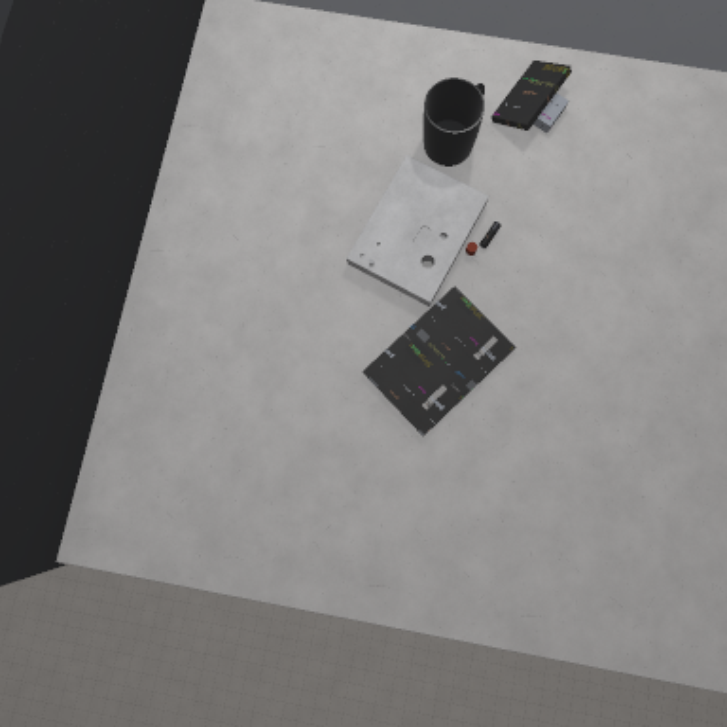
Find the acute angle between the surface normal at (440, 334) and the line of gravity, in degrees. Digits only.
0

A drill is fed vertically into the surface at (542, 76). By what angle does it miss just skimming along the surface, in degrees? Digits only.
62

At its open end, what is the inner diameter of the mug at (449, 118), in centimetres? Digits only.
9.3

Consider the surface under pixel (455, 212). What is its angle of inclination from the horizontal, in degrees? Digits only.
0

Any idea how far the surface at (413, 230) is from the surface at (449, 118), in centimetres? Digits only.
23.1

